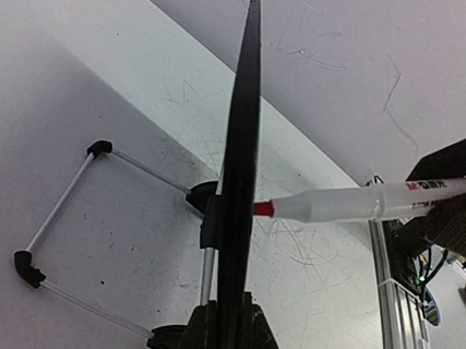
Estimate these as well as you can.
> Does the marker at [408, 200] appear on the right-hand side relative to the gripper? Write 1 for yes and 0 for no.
1
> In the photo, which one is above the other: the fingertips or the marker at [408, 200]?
The marker at [408, 200] appears above the fingertips in the photo.
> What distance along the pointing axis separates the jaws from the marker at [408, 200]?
1.1 cm ahead.
